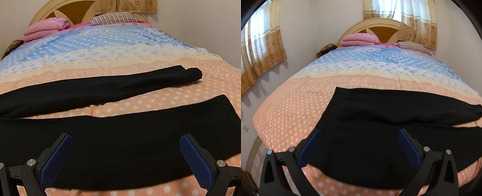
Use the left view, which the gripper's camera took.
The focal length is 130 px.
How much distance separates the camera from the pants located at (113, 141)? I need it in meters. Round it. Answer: 0.20 m
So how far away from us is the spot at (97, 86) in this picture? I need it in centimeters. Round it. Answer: 33 cm
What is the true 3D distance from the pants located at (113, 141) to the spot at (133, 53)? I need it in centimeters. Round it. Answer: 43 cm
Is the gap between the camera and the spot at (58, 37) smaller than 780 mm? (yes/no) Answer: no
